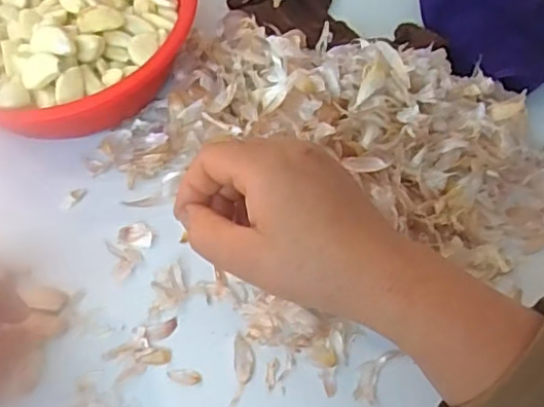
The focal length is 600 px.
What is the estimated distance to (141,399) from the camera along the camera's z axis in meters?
0.356

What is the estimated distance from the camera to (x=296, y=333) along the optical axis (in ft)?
1.215

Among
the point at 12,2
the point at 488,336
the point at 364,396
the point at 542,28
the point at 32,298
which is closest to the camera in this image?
the point at 488,336

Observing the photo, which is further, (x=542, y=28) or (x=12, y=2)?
(x=12, y=2)

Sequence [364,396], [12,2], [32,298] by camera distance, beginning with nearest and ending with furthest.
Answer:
[364,396]
[32,298]
[12,2]

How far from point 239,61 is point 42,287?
0.214m

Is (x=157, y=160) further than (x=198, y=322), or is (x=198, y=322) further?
(x=157, y=160)

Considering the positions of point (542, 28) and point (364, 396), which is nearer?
point (364, 396)

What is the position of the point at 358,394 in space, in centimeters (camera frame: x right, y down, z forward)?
(5.3, 11.6, 35.2)

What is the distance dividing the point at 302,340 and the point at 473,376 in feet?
0.394

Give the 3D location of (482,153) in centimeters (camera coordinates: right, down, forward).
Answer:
(14.5, -3.4, 40.5)

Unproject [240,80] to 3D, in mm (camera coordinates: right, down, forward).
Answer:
(-23, -90, 454)

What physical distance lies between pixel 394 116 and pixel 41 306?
26.4 cm

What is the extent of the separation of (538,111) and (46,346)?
47.0 cm

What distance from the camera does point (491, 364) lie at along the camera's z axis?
27.2 cm

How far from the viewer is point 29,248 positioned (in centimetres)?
42.2

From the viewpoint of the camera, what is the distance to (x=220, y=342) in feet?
1.227

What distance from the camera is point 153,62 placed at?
42.7 centimetres

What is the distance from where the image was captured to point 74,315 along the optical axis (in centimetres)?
39.1

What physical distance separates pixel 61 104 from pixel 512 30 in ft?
1.048

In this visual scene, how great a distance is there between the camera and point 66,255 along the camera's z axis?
1.368 ft

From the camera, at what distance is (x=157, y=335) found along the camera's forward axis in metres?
0.380
